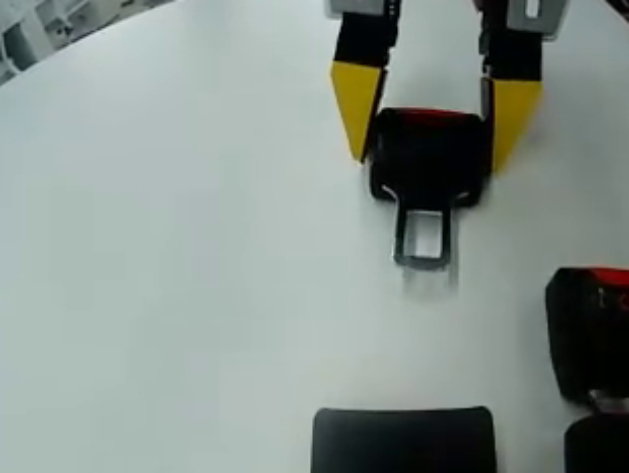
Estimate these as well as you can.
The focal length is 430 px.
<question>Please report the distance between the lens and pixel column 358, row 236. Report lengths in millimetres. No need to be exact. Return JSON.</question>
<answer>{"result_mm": 179}</answer>
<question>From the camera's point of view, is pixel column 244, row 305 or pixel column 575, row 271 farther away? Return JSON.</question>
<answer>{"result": "pixel column 244, row 305"}</answer>
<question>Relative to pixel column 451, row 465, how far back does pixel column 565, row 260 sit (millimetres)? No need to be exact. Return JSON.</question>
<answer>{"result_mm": 70}</answer>
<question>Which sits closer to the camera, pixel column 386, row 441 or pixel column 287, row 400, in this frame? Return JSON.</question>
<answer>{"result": "pixel column 386, row 441"}</answer>
